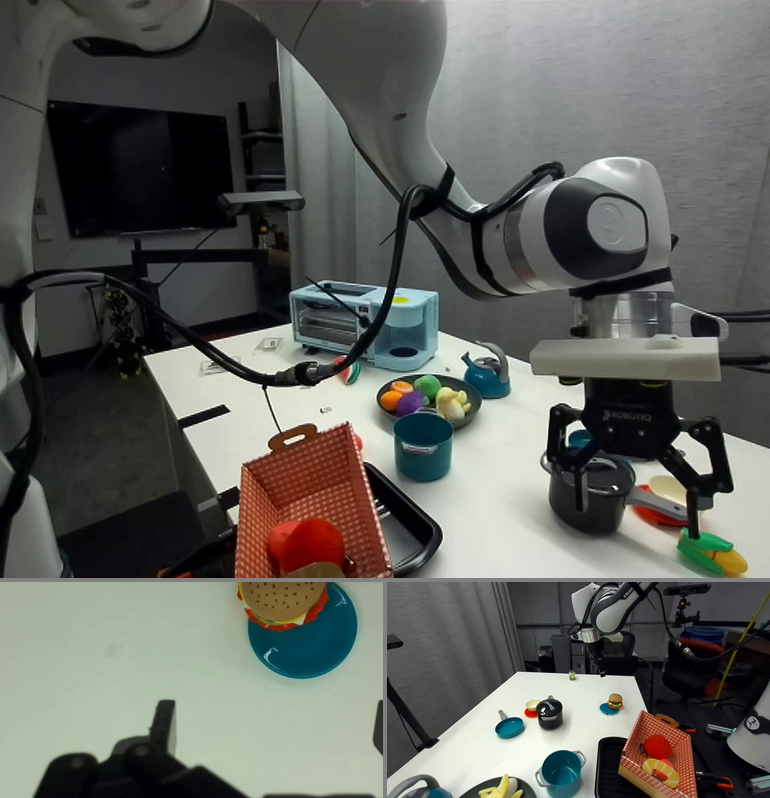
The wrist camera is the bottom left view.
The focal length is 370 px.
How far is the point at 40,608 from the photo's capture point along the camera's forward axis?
418mm

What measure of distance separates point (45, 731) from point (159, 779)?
37.2cm

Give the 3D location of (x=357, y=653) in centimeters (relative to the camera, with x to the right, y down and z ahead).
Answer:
(15.7, -3.5, 34.4)

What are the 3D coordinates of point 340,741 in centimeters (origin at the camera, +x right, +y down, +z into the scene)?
(14.4, 4.9, 35.7)

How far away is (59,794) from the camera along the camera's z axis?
0.323ft

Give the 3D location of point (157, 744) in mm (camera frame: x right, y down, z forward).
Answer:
(-11, 18, 125)

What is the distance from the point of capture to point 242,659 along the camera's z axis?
370mm

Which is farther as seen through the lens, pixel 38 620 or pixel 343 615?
pixel 38 620

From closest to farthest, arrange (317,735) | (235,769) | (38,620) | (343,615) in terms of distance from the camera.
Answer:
(343,615)
(317,735)
(235,769)
(38,620)

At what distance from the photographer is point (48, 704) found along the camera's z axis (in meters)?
0.429

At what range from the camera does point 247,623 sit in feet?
1.197

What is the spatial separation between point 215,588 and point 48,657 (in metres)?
0.205

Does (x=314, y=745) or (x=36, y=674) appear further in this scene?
(x=36, y=674)

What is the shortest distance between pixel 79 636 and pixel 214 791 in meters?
0.353

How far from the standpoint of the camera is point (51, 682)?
425mm

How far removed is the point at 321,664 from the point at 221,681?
9.9 cm

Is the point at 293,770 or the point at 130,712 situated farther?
the point at 130,712

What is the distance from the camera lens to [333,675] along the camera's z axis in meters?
0.351

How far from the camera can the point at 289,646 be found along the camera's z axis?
1.159 ft

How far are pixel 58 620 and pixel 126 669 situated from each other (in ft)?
0.315

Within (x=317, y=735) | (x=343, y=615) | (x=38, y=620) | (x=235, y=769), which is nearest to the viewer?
(x=343, y=615)

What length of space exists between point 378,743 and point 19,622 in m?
0.399

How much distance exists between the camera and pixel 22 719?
0.441 metres
